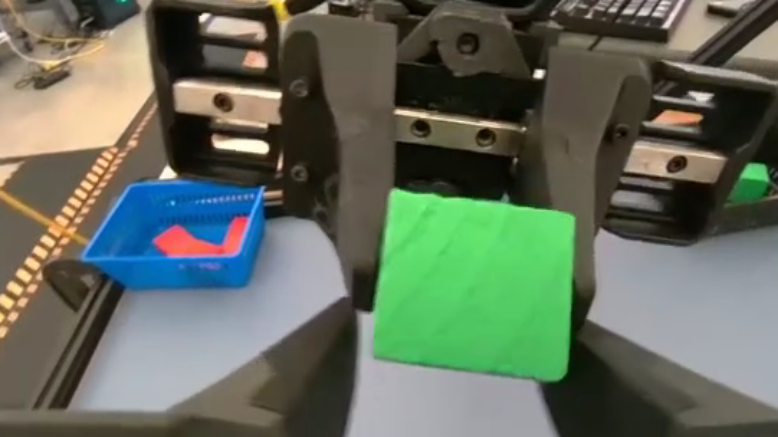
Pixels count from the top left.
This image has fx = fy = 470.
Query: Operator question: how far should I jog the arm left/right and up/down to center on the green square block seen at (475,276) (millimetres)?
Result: 2 right; 24 up
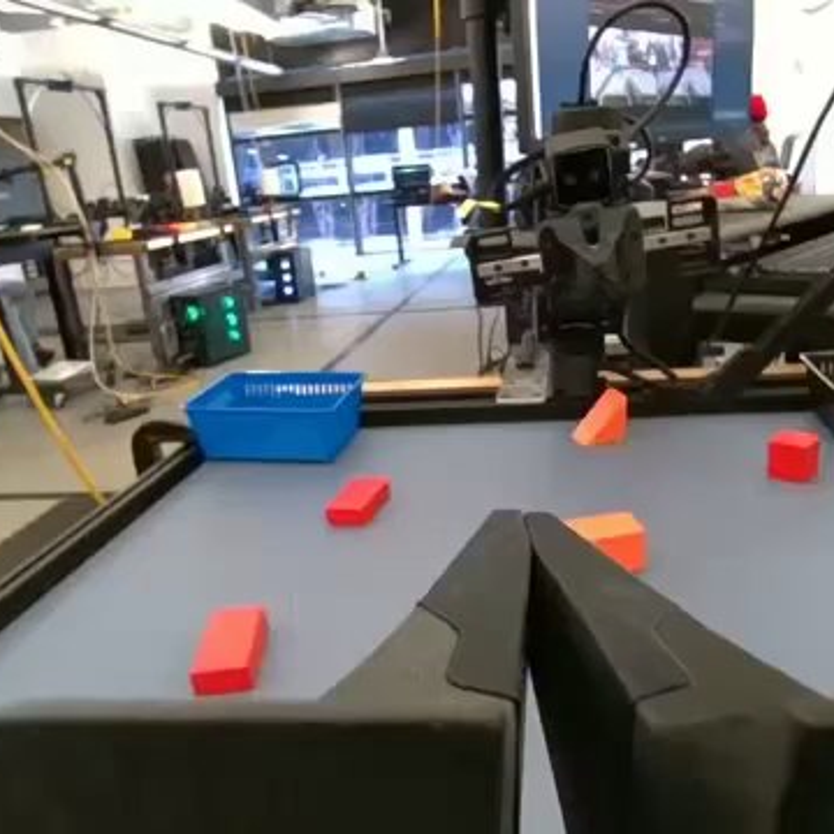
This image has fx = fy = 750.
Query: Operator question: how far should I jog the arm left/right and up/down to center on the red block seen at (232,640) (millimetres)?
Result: 131 left; 195 down
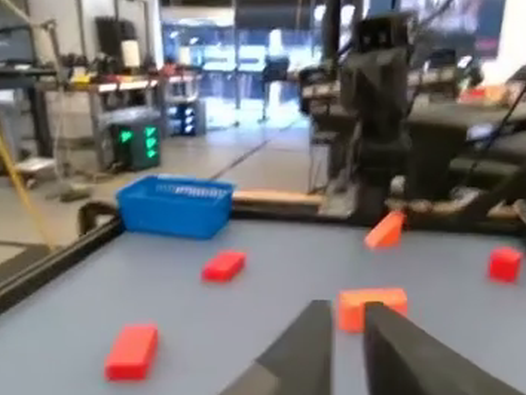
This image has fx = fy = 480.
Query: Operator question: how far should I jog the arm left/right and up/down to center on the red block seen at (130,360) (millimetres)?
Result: 151 left; 163 down
